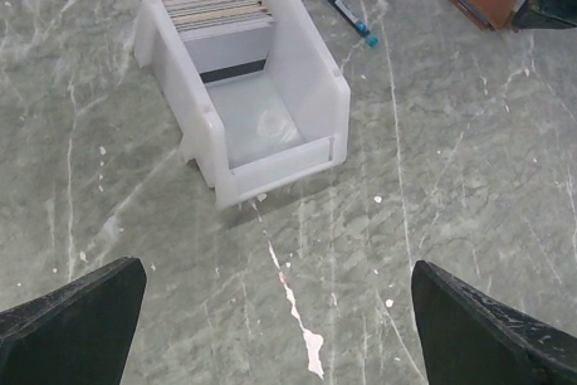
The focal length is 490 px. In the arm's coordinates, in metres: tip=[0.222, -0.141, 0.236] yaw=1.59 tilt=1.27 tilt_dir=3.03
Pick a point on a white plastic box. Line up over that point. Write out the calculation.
White plastic box: pixel (262, 131)
Going straight down, the gripper lands at: (175, 346)
Offset right in the image ≈ 0.056 m
Offset up in the image ≈ 0.183 m
Image right, in the arm's axes = (cos(yaw), sin(yaw)) = (cos(1.59), sin(1.59)) = (-0.019, 1.000)
Image up, in the arm's axes = (-sin(yaw), cos(yaw)) = (-1.000, -0.019)
Move = offset right × image right + offset up × image up = 0.056 × (-0.019, 1.000) + 0.183 × (-1.000, -0.019) = (-0.184, 0.053) m
Goal = tip + move = (0.222, -0.141) + (-0.184, 0.053) = (0.038, -0.088) m
Distance to move = √((-0.184)² + 0.053²) = 0.191 m
Lined up before the move (within 0.02 m)? 0.191 ≥ 0.02, so no
